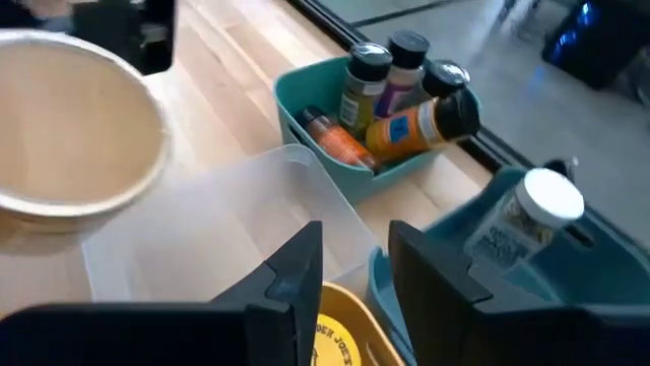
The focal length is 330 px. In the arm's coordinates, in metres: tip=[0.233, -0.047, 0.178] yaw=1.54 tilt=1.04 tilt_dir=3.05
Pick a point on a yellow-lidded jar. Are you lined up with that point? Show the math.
Yellow-lidded jar: at (340, 330)
Spot straight below the gripper: (326, 315)
Gap right in the image: about 0.007 m
Gap up in the image: about -0.007 m
Image right, in the arm's axes = (cos(yaw), sin(yaw)) = (cos(1.54), sin(1.54)) = (0.031, 1.000)
Image up, in the arm's axes = (-sin(yaw), cos(yaw)) = (-1.000, 0.031)
Move = gap right * image right + gap up * image up = 0.007 * (0.031, 1.000) + (-0.007) * (-1.000, 0.031) = (0.007, 0.007) m
New position = tip + move = (0.233, -0.047) + (0.007, 0.007) = (0.240, -0.040) m
Length of the move = sqrt(0.007^2 + 0.007^2) = 0.010 m
Lined up (within 0.02 m)? 0.010 < 0.02, so yes
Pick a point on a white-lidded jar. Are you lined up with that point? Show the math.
White-lidded jar: at (528, 220)
Spot straight below the gripper: (326, 315)
Gap right in the image: about 0.159 m
Gap up in the image: about 0.084 m
Image right, in the arm's axes = (cos(yaw), sin(yaw)) = (cos(1.54), sin(1.54)) = (0.031, 1.000)
Image up, in the arm's axes = (-sin(yaw), cos(yaw)) = (-1.000, 0.031)
Move = gap right * image right + gap up * image up = 0.159 * (0.031, 1.000) + 0.084 * (-1.000, 0.031) = (-0.079, 0.162) m
New position = tip + move = (0.233, -0.047) + (-0.079, 0.162) = (0.154, 0.115) m
Length of the move = sqrt((-0.079)^2 + 0.162^2) = 0.180 m
Lined up (within 0.02 m)? 0.180 >= 0.02, so no
